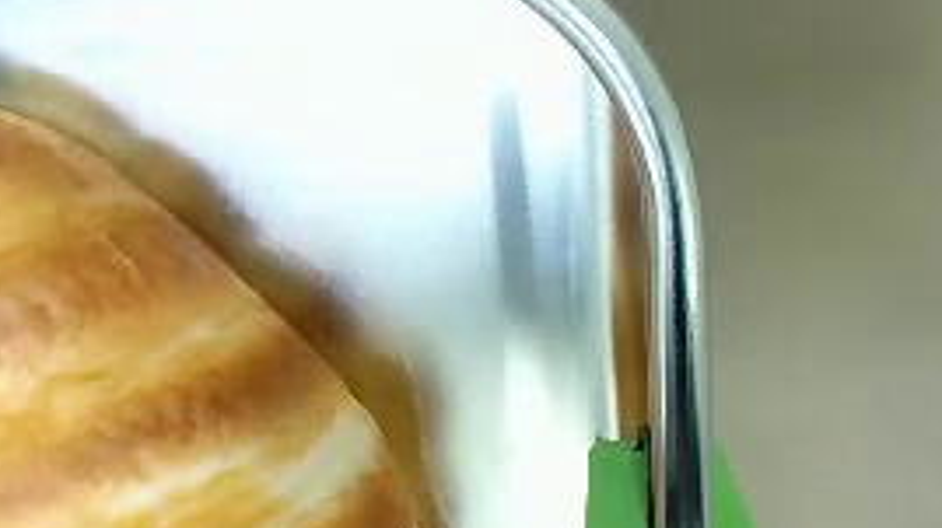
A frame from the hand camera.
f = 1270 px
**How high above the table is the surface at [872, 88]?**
0.000 metres.

